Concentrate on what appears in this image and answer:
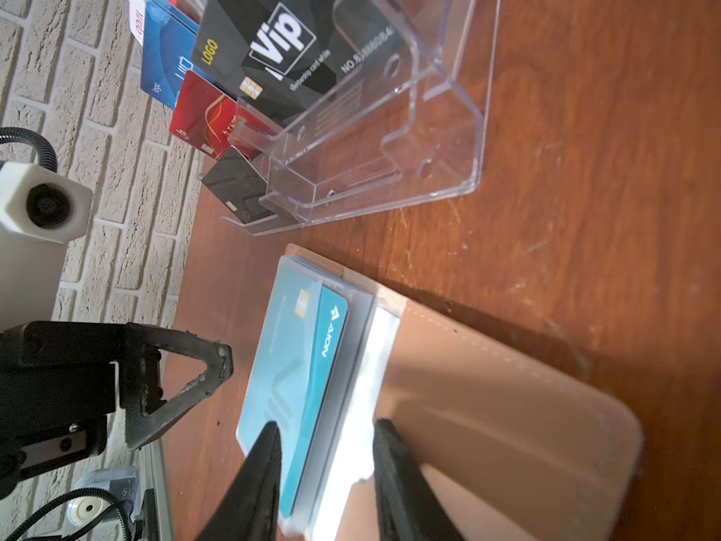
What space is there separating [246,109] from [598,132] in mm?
144

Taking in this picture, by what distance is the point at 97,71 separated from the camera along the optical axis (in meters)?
0.49

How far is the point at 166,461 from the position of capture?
1.196 feet

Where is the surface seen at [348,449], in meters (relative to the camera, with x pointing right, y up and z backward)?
(-0.005, -0.061, -0.113)

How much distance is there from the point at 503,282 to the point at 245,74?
0.13m

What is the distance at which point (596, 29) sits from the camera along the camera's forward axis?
0.263 ft

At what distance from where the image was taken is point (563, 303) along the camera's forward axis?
76 millimetres

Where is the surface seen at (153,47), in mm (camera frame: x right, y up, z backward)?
(-118, 119, -157)

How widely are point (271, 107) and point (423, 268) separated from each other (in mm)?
106

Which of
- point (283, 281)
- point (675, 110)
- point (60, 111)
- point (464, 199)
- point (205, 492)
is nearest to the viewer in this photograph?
point (675, 110)

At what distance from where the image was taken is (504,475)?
0.08 m

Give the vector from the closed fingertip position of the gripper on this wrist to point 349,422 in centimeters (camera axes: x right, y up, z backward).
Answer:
(0.7, -0.5, -2.0)

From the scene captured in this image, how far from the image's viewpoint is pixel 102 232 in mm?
506

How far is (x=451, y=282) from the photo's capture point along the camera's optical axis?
9.9 cm

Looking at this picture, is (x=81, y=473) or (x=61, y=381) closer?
(x=61, y=381)

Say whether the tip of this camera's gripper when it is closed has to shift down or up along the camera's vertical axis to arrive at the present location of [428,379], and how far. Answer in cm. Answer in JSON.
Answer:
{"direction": "up", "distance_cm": 1.8}

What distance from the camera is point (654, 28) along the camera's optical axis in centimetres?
7.2

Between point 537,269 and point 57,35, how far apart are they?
768 millimetres

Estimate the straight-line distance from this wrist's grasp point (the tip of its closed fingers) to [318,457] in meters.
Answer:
0.03

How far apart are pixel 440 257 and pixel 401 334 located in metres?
0.03

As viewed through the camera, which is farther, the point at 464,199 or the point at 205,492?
the point at 205,492

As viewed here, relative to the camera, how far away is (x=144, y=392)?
16.2 centimetres

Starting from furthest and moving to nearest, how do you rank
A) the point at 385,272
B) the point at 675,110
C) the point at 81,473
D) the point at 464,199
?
the point at 81,473
the point at 385,272
the point at 464,199
the point at 675,110

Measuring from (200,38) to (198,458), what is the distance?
1.009 feet

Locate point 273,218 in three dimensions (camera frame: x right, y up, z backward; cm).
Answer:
(-5.9, 3.3, -19.6)

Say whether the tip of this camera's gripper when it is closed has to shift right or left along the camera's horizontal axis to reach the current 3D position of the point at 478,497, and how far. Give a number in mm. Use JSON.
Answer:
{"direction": "right", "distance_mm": 41}

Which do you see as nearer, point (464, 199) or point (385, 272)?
point (464, 199)
